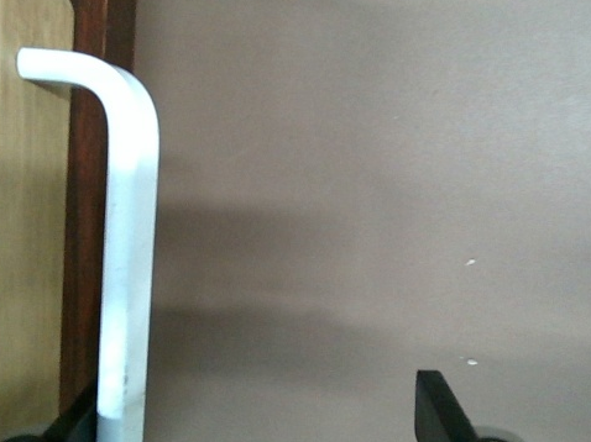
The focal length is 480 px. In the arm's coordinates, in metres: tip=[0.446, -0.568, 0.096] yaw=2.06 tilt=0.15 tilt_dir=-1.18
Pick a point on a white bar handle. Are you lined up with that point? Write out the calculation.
White bar handle: pixel (127, 284)
Spot straight below the gripper: (314, 310)
Error right in the picture ≈ -0.027 m
Error up in the picture ≈ 0.048 m
Picture right, in the arm's axes = (cos(yaw), sin(yaw)) = (cos(2.06), sin(2.06)) = (-0.470, 0.883)
Picture up, in the arm's axes = (-sin(yaw), cos(yaw)) = (-0.883, -0.470)
Move = error right * picture right + error up * picture up = -0.027 * (-0.470, 0.883) + 0.048 * (-0.883, -0.470) = (-0.030, -0.046) m
Goal = tip + move = (0.446, -0.568) + (-0.030, -0.046) = (0.416, -0.614) m
Distance to move = sqrt((-0.030)^2 + (-0.046)^2) = 0.055 m
Lined up (within 0.02 m)? 0.055 >= 0.02, so no
